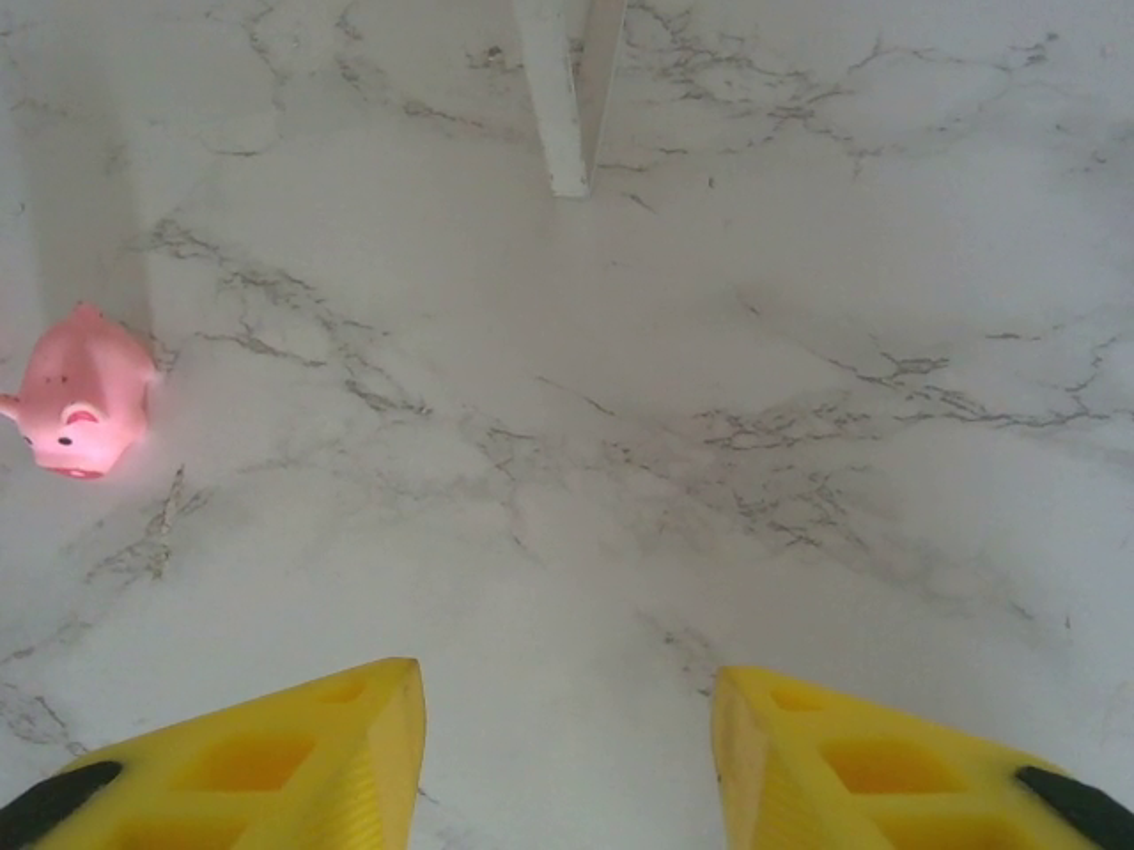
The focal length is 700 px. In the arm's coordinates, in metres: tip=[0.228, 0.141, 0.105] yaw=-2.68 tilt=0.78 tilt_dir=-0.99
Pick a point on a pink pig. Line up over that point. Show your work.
Pink pig: pixel (77, 411)
Where the gripper would land: (613, 688)
Offset right in the image ≈ -0.145 m
Offset up in the image ≈ 0.071 m
Image right, in the arm's axes = (cos(yaw), sin(yaw)) = (cos(-2.68), sin(-2.68)) = (-0.895, -0.445)
Image up, in the arm's axes = (-sin(yaw), cos(yaw)) = (0.445, -0.895)
Move = offset right × image right + offset up × image up = -0.145 × (-0.895, -0.445) + 0.071 × (0.445, -0.895) = (0.161, 0.001) m
Goal = tip + move = (0.228, 0.141) + (0.161, 0.001) = (0.389, 0.142) m
Length of the move = √(0.161² + 0.001²) = 0.161 m
Lined up already (within 0.02 m)? 0.161 ≥ 0.02, so no
